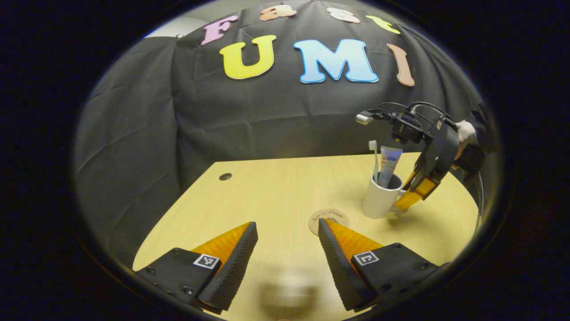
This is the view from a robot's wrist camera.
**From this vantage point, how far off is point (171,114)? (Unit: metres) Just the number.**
0.728

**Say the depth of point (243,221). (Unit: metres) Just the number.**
0.351

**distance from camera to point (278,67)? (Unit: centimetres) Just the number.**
59.2

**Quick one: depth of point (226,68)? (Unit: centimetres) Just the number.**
60.3

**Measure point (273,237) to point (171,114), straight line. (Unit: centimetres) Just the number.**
108.9

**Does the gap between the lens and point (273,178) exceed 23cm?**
yes

